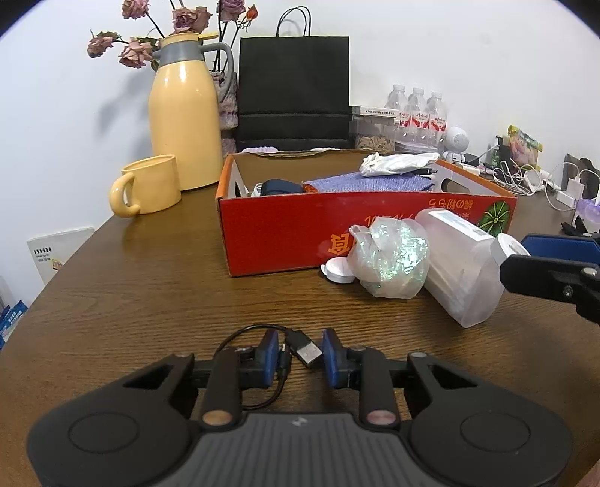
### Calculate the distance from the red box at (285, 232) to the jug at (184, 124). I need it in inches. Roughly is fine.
14 inches.

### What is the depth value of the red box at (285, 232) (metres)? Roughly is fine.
0.22 metres.

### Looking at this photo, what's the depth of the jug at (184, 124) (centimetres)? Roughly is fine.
41 centimetres.

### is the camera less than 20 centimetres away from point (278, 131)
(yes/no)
No.

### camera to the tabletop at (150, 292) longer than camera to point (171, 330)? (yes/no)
Yes.

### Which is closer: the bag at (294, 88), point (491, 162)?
The bag at (294, 88).

